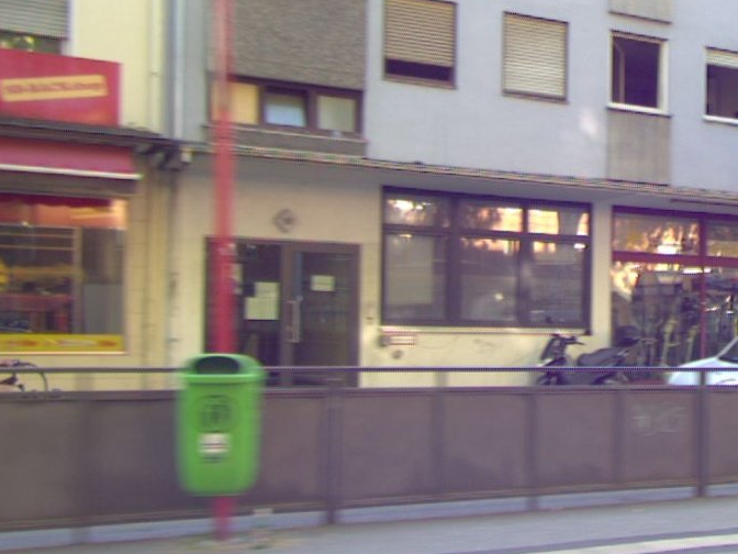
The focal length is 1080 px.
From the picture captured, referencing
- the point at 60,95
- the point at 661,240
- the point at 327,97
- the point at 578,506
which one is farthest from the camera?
the point at 661,240

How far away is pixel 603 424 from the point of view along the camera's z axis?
24.8 ft

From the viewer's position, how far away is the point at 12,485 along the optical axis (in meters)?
6.40

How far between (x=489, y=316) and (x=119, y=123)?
622cm

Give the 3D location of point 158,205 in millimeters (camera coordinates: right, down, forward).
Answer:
(-2791, -942, 15882)

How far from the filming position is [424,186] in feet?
56.3

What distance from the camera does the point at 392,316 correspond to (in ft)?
55.6

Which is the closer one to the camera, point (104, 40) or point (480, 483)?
point (480, 483)

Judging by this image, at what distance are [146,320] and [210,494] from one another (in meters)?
9.66

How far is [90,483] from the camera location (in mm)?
6492

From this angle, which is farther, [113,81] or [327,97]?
[327,97]

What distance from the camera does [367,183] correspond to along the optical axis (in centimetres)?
1683

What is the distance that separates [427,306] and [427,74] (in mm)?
3500

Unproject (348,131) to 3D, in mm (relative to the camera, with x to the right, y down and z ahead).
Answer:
(-246, -2087, 16678)

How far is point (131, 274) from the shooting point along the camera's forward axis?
619 inches

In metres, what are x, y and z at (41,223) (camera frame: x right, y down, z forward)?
(-4.15, -0.65, 15.40)

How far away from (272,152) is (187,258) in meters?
2.17

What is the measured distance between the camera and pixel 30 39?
15.7 metres

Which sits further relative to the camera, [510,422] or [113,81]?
[113,81]

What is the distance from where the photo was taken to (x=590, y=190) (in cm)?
1768

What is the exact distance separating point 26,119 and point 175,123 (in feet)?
7.07

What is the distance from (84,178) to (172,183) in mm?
1783

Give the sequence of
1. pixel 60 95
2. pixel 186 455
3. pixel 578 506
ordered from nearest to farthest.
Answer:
pixel 186 455, pixel 578 506, pixel 60 95
